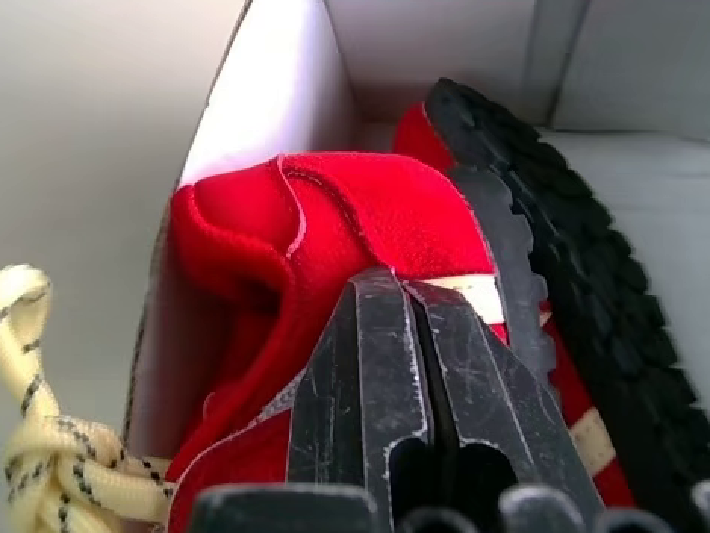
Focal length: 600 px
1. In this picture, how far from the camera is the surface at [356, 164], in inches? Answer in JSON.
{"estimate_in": 4.8}
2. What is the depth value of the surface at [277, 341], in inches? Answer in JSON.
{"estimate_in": 4.3}
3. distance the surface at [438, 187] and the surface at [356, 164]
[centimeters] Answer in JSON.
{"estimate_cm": 1.7}
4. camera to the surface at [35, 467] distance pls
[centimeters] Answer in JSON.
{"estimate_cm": 8.9}
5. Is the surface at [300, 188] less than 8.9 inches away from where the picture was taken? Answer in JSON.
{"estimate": true}
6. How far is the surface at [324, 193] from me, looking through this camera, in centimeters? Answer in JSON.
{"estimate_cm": 11.8}
